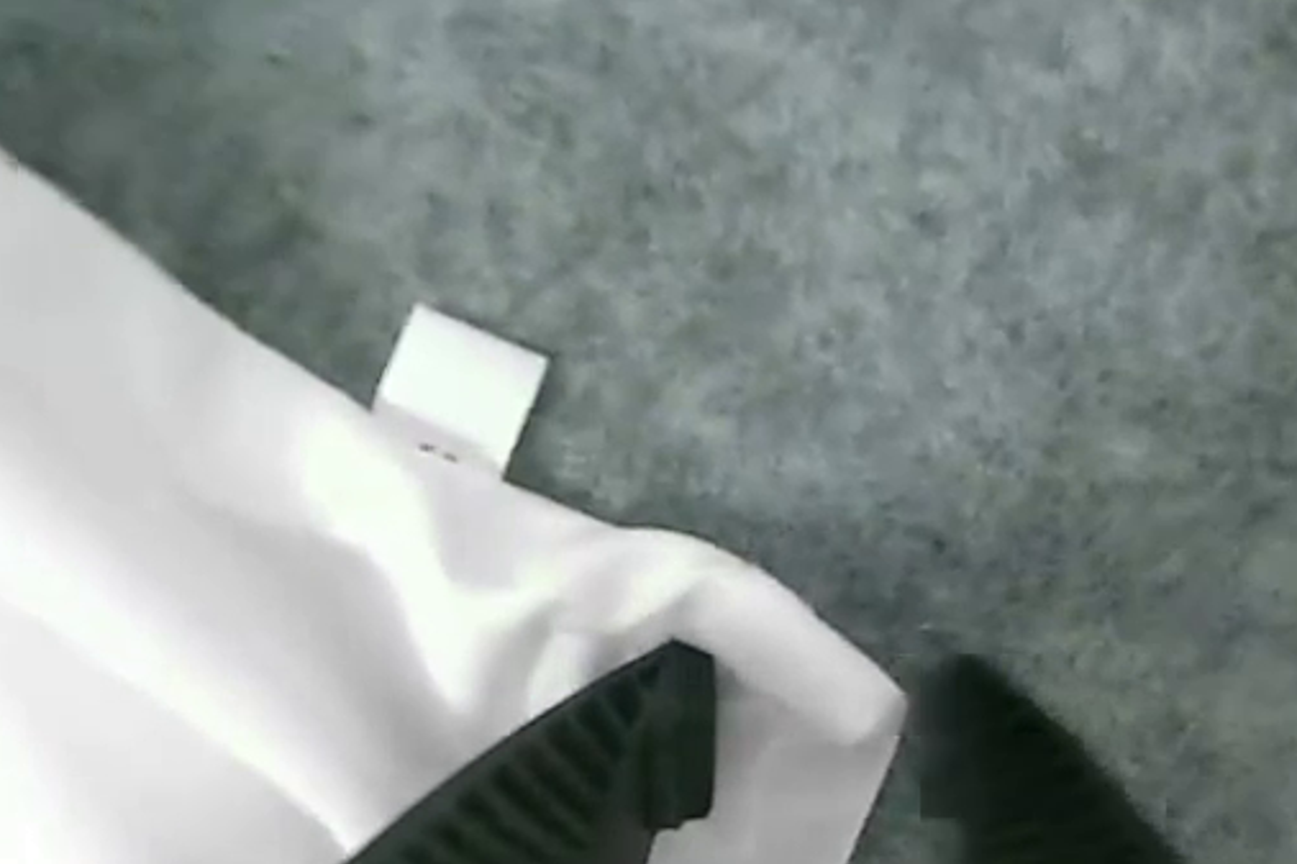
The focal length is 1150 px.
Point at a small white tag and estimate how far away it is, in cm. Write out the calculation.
Pixel: (462, 390)
Endpoints: (387, 362), (526, 420)
Size in pixels = √((526 − 387)² + (420 − 362)²) = 151 px
True size ≈ 1.4 cm
Depth = focal length × true size / size in pixels = 1150 × 1.4 / 151 = 10.7 cm
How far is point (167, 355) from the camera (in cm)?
10.7
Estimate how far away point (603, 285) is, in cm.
11.3
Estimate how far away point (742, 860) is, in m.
0.12
